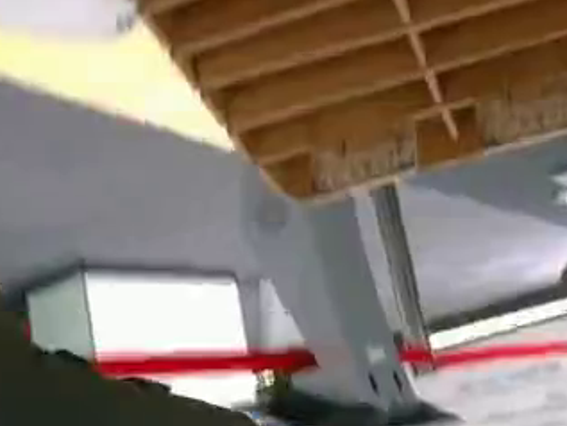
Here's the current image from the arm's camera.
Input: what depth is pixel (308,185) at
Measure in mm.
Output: 425mm
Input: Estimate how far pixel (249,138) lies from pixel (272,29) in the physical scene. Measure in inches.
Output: 2.7in
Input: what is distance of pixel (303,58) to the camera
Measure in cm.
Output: 36.1cm
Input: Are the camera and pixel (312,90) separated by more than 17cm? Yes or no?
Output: yes
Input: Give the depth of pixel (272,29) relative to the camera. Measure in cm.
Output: 36.3cm
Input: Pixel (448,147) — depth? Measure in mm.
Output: 391mm
